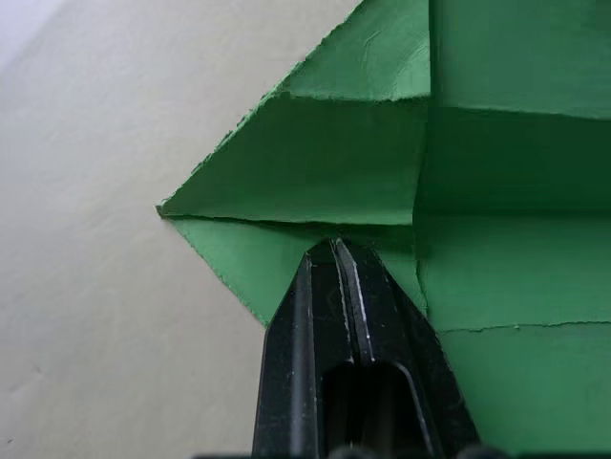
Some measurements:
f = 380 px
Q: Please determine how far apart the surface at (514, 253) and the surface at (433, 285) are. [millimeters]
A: Straight line: 26 millimeters.
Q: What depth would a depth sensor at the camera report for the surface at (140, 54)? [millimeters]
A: The camera is 138 millimeters from the surface at (140, 54).
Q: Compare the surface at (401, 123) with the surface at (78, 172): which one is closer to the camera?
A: The nearer one is the surface at (401, 123).
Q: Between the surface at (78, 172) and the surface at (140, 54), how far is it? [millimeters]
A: Somewhere around 54 millimeters.
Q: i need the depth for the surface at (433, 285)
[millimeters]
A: 97 millimeters.
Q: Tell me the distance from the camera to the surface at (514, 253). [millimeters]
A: That's 102 millimeters.
